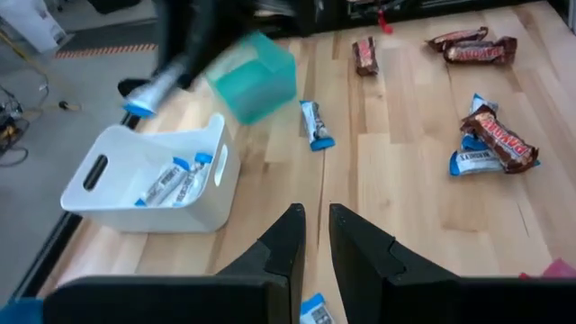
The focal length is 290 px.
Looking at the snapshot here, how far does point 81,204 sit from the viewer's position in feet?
1.189

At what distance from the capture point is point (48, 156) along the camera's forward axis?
2.032 metres

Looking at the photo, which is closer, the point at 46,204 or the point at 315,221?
the point at 315,221

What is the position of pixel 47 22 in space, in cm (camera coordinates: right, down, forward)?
(-261.7, -152.4, 310.7)

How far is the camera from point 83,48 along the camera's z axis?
301.0 centimetres

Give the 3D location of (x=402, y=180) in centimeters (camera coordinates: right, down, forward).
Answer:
(13.6, 1.9, 35.4)

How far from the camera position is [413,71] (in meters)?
0.464

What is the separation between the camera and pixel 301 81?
51.3 centimetres

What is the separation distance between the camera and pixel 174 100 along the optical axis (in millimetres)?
568

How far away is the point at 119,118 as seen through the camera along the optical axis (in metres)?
2.098

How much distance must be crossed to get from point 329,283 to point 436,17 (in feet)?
1.691

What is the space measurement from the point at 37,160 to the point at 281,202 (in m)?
2.415

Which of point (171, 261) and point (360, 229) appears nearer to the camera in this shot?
point (360, 229)

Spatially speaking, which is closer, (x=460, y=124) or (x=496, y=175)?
(x=496, y=175)

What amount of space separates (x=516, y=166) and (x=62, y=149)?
2534 millimetres

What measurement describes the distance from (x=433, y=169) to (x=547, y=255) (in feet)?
0.435

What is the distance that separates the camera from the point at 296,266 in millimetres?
66
